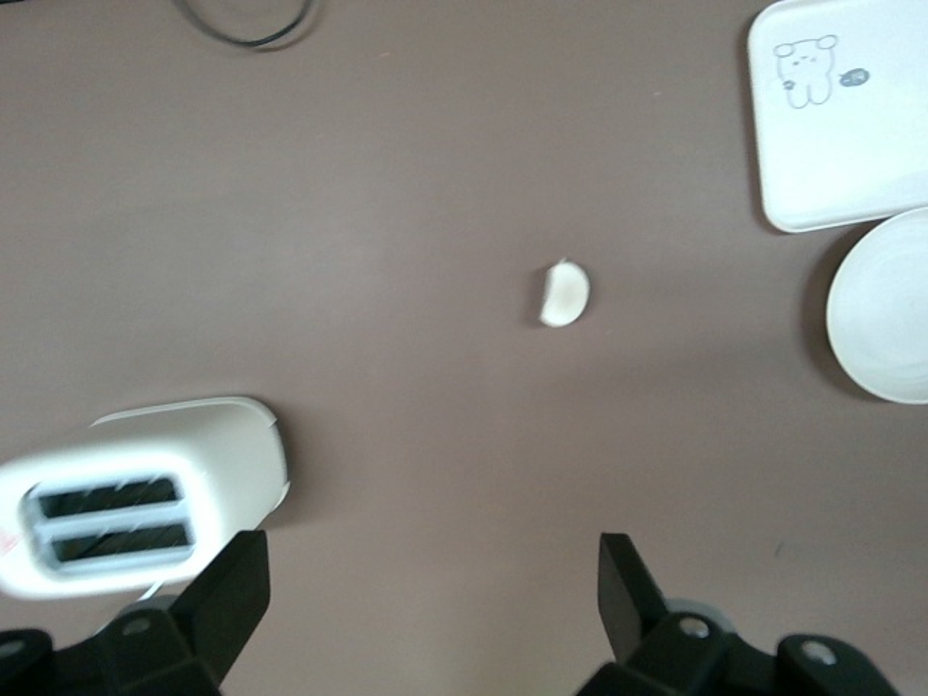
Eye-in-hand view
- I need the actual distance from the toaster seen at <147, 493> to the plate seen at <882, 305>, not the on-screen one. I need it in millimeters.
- I get 741 mm.
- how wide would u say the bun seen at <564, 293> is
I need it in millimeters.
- Looks like 48 mm.
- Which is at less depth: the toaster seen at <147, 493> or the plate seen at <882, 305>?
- The toaster, it seems.
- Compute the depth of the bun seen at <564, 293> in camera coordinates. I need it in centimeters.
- Its depth is about 56.5 cm.
